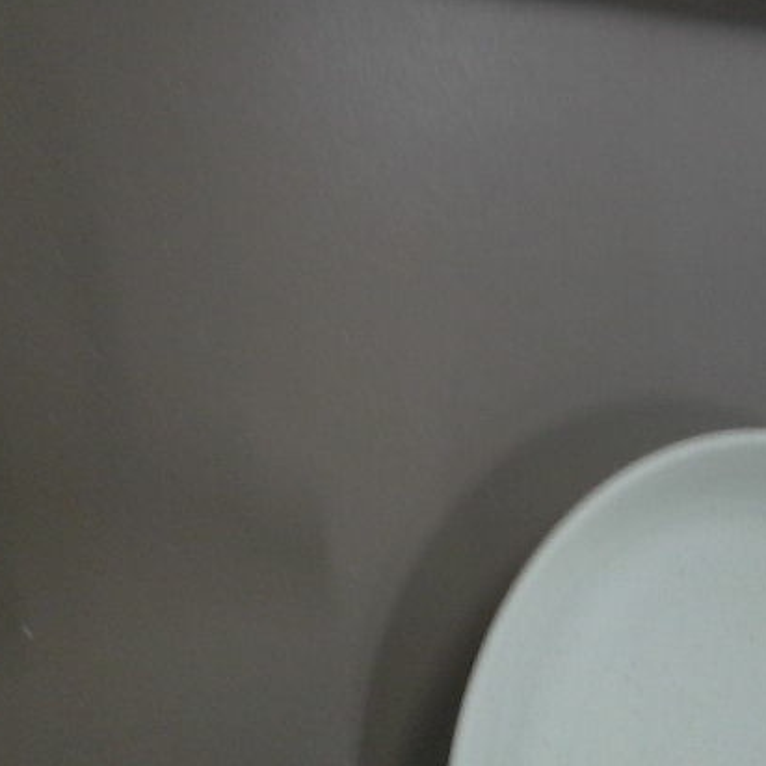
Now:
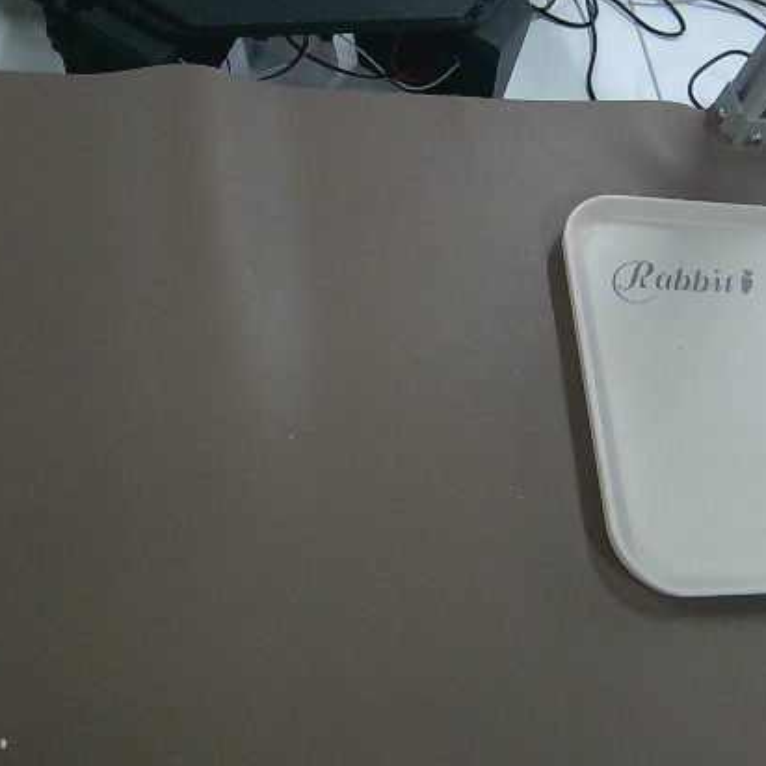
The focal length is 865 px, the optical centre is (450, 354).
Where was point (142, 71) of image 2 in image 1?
out of view
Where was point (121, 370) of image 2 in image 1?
out of view
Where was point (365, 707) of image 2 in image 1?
out of view
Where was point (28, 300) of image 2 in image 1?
out of view
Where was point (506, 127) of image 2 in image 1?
out of view
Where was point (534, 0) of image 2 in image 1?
out of view
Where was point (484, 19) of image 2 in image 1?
out of view
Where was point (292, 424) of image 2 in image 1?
out of view
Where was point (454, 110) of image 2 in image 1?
out of view
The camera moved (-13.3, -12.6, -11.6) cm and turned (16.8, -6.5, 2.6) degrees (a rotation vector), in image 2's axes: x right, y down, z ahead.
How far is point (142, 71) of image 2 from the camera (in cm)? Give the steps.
In image 1: out of view, so can't triangulate
Depth by eye ≈ 46.2 cm
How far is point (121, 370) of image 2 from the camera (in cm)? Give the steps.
In image 1: out of view, so can't triangulate
Depth by eye ≈ 38.9 cm
